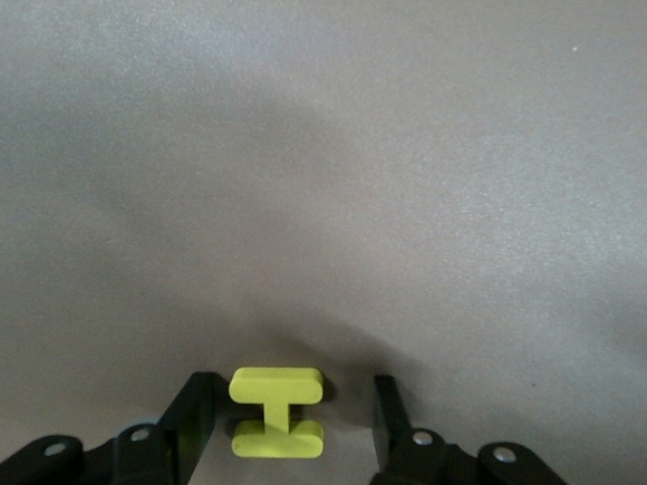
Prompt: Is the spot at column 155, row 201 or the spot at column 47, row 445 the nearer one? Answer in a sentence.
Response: Between the spot at column 155, row 201 and the spot at column 47, row 445, the one more in the foreground is the spot at column 47, row 445.

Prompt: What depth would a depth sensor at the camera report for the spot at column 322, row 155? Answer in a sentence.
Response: The range from the camera to the spot at column 322, row 155 is 13.9 centimeters.

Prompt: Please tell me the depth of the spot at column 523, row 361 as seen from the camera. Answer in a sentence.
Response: The spot at column 523, row 361 has a depth from the camera of 15.0 centimeters.

